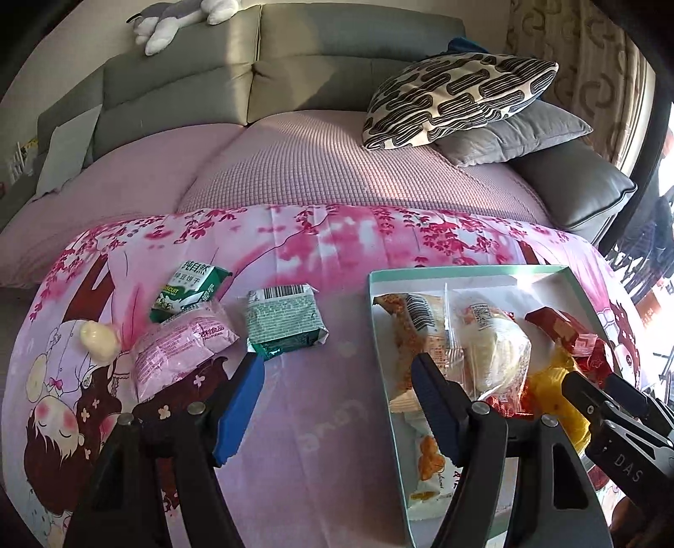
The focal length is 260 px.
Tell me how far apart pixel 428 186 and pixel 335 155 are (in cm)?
16.6

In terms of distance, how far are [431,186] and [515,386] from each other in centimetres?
33.7

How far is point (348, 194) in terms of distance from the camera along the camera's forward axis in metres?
0.37

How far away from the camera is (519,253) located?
287 mm

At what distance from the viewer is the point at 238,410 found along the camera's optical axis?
0.245ft

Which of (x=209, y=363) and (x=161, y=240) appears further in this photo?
(x=161, y=240)

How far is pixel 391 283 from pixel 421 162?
11.82 inches

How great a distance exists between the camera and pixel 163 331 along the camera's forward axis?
16.3 cm

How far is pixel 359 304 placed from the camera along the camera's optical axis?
23.5 centimetres

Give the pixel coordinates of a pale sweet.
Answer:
(98, 339)

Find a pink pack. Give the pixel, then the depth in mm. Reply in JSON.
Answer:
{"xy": [181, 345], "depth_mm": 166}

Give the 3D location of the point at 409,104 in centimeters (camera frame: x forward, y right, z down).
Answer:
(37.4, 13.6, -34.3)

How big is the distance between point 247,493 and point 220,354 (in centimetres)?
11.6

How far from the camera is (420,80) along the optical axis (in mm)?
361

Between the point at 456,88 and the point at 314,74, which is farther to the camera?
the point at 314,74

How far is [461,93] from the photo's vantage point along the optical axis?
0.31 m

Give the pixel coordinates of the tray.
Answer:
[564,274]

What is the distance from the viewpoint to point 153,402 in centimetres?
16.5

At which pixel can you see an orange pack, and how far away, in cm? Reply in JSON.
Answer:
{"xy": [414, 332], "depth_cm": 17.6}

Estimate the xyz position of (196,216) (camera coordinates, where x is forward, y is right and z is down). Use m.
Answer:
(0.315, -0.196, -0.104)

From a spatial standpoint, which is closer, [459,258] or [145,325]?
[145,325]

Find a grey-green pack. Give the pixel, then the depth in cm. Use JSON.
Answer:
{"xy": [286, 323], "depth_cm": 19.3}

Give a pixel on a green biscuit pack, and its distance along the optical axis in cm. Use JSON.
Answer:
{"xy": [189, 290], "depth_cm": 21.0}
